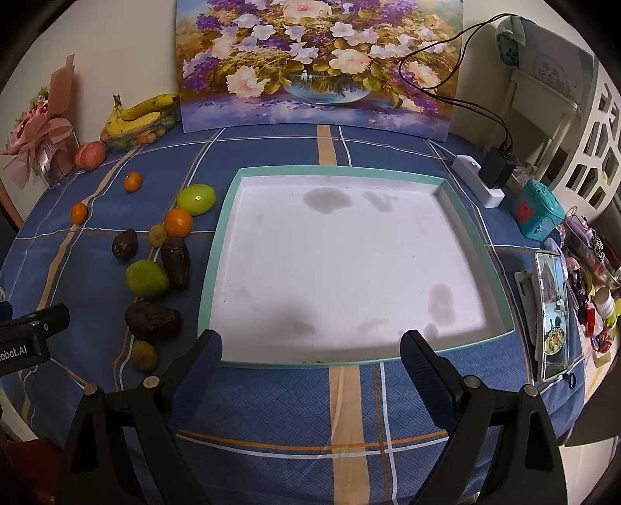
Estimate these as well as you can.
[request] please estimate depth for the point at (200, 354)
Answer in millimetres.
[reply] 81 mm.
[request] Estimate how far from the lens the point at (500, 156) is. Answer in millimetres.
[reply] 253 mm.
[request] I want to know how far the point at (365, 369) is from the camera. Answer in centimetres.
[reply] 18.1 cm.
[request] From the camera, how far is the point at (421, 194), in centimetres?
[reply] 30.6 cm.
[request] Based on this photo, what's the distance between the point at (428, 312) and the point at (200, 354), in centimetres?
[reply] 20.3 cm.
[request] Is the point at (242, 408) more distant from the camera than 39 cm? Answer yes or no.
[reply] No.
